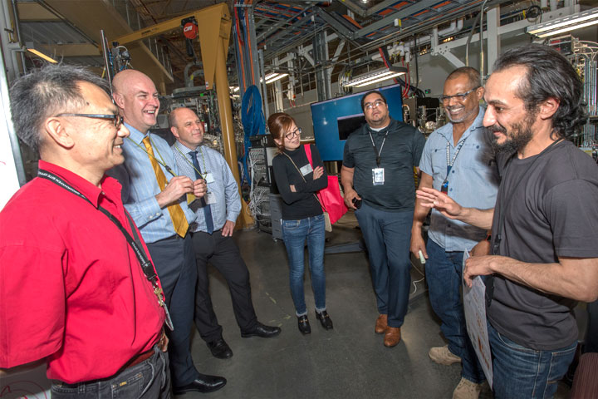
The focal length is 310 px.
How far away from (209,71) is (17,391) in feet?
16.7

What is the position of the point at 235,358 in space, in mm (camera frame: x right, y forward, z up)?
(-503, 2436, -1258)

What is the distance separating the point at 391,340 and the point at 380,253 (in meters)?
0.66

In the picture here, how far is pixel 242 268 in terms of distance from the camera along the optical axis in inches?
96.0

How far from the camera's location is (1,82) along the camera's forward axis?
1326 millimetres

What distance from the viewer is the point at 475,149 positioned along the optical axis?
1700 millimetres

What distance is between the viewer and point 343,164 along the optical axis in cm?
275

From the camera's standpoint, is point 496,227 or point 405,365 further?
point 405,365

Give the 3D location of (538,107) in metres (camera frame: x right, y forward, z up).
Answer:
(0.75, 0.97, 0.29)

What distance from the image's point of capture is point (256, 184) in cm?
550

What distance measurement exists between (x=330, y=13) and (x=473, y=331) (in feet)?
16.2

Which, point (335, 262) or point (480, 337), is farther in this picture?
point (335, 262)

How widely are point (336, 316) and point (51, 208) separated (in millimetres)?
2524

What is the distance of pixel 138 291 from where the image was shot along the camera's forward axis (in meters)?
0.98

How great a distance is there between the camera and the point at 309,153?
260cm

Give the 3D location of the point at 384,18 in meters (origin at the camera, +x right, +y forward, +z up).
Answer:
(1.16, 4.14, 2.43)

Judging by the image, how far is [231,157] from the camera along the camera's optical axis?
5.55m

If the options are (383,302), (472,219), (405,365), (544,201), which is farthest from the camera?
(383,302)

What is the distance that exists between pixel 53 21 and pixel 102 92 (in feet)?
14.3

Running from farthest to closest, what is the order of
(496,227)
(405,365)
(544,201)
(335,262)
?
1. (335,262)
2. (405,365)
3. (496,227)
4. (544,201)

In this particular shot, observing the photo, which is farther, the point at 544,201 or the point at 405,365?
the point at 405,365

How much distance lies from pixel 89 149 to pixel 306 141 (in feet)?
16.8

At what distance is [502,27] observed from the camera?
5418 millimetres
